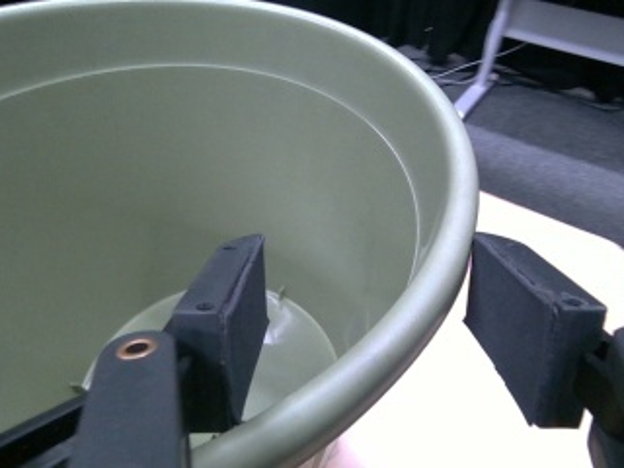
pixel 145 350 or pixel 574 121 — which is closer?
pixel 145 350

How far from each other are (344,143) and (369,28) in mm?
2172

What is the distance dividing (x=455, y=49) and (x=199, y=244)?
211.1 centimetres

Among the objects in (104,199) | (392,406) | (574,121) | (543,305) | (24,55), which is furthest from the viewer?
(574,121)

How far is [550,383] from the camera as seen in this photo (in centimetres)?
7.0

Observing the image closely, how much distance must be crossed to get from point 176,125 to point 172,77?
2.3 centimetres

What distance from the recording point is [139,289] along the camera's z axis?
8.74 inches

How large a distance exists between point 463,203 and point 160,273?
0.17m

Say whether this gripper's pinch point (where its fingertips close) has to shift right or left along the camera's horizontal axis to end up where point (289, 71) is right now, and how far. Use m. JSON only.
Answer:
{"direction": "left", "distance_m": 0.025}

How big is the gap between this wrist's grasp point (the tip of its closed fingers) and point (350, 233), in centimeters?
7.9

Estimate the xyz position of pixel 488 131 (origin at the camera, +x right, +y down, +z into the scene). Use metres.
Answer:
(0.701, -0.406, 1.647)

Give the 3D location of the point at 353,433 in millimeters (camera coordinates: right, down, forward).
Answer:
(26, 121, 255)

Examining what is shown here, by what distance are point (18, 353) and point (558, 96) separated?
2.17 meters

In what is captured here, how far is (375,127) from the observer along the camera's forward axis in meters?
0.18

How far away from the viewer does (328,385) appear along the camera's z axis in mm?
71

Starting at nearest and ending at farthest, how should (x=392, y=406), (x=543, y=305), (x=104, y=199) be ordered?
1. (x=543, y=305)
2. (x=104, y=199)
3. (x=392, y=406)

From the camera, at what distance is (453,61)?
1.99 meters

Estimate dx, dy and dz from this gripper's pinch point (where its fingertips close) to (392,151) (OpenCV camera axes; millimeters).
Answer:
(18, -40, 58)

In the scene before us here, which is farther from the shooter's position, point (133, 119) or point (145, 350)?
point (133, 119)

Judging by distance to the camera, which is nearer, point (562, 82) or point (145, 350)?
point (145, 350)

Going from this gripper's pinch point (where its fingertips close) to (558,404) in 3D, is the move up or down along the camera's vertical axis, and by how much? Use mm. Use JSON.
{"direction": "down", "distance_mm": 23}

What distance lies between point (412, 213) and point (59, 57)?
0.17m

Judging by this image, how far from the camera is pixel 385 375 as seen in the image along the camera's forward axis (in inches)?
2.93

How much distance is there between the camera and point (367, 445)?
0.824 feet

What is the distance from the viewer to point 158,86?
0.681 ft

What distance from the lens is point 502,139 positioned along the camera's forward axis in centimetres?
160.7

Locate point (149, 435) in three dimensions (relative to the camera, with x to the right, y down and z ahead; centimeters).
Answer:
(-1.9, 2.3, 4.9)
